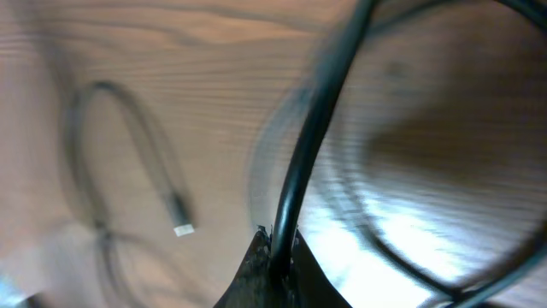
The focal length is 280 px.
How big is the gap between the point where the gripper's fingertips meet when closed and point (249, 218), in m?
0.070

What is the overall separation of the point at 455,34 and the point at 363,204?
7.4 cm

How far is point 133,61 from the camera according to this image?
0.210 m

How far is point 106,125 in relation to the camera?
0.247 meters

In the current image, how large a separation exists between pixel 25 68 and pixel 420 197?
0.453 m

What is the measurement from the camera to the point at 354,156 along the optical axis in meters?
0.123

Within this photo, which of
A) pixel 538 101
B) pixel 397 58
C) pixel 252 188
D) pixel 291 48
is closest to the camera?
pixel 538 101

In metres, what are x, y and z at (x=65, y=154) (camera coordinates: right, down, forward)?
(-0.232, 0.002, 0.309)

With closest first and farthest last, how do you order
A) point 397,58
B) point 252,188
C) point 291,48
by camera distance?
point 397,58 < point 291,48 < point 252,188

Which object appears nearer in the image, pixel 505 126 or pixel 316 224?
pixel 505 126

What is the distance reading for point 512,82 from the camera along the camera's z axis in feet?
0.295

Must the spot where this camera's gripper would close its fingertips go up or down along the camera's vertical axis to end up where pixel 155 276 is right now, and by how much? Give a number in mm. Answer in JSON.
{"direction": "down", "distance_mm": 70}

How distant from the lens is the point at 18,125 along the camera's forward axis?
1.286 feet

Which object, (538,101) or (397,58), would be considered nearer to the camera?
(538,101)

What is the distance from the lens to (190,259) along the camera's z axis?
0.202m

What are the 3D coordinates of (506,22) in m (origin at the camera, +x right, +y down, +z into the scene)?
(0.076, -0.042, 0.089)

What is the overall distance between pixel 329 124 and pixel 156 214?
0.162 m

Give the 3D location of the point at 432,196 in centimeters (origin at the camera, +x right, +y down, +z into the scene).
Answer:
(6.3, 1.7, 10.8)

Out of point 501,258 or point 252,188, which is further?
point 252,188

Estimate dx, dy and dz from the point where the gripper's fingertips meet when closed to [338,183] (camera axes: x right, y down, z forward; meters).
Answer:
(0.031, -0.021, 0.035)

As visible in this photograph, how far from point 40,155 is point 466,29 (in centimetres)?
45.2

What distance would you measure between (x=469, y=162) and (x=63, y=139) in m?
0.368

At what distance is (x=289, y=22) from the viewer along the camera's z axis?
0.132 metres

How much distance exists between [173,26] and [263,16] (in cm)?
7.3

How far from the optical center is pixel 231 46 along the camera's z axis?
6.07 inches

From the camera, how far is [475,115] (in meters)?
0.097

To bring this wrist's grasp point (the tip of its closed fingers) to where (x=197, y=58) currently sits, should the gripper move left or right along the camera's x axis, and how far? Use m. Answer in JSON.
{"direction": "left", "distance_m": 0.045}
